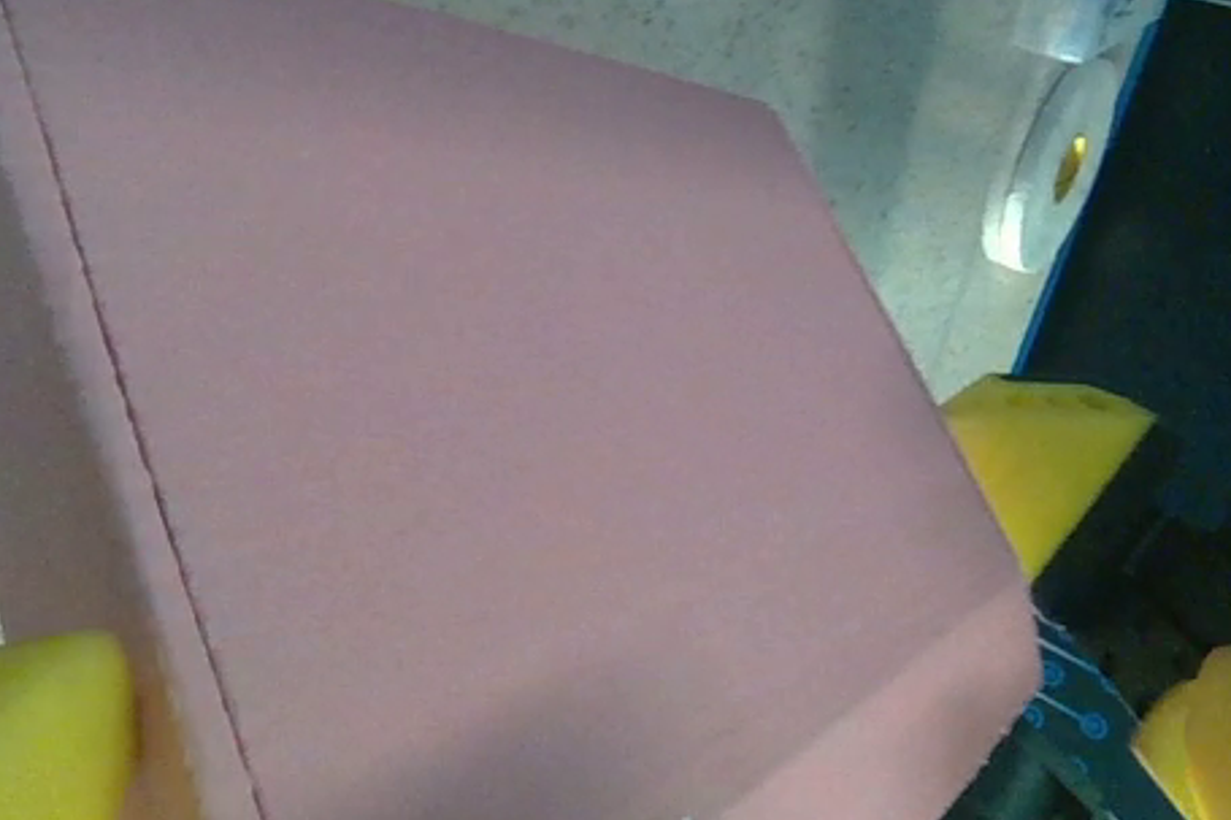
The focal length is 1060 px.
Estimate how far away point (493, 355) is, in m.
0.139
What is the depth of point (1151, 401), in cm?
70.5
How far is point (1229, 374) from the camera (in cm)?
67.8
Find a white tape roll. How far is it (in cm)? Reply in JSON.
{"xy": [1042, 188], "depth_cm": 56.3}
